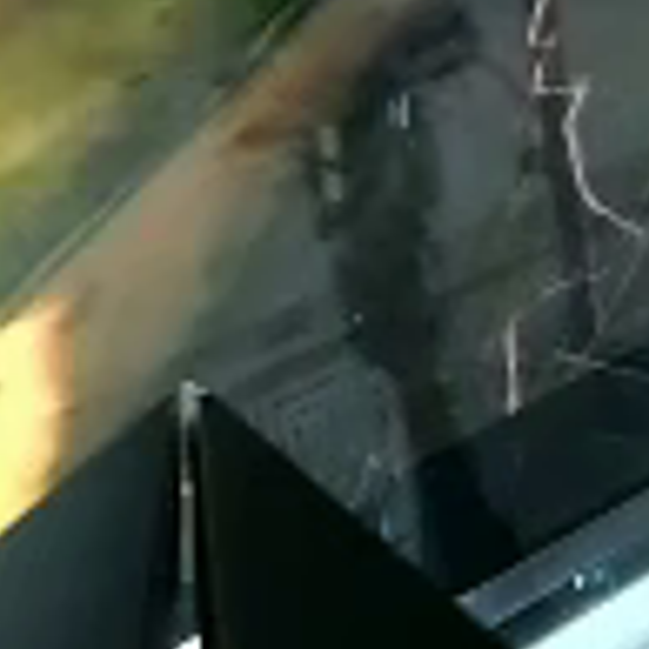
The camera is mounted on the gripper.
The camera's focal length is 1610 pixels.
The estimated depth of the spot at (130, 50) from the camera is 35.7 cm.
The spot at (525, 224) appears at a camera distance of 43.0 cm.
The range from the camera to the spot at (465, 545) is 43.7 cm.
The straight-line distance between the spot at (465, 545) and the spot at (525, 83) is 12.3 cm.
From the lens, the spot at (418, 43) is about 40.1 cm away.
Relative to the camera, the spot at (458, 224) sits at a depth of 41.7 cm.
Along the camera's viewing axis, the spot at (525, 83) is 42.2 cm out.
